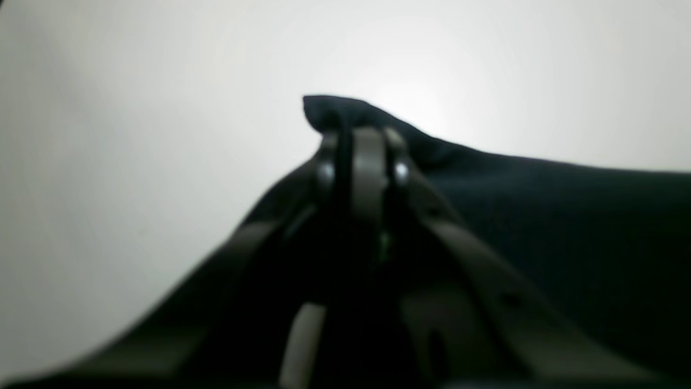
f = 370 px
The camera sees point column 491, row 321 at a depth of 0.060m.
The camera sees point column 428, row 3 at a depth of 0.225m.
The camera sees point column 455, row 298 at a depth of 0.074m.
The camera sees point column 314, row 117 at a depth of 0.213m.
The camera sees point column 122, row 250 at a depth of 0.206m.
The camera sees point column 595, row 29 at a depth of 0.210m.
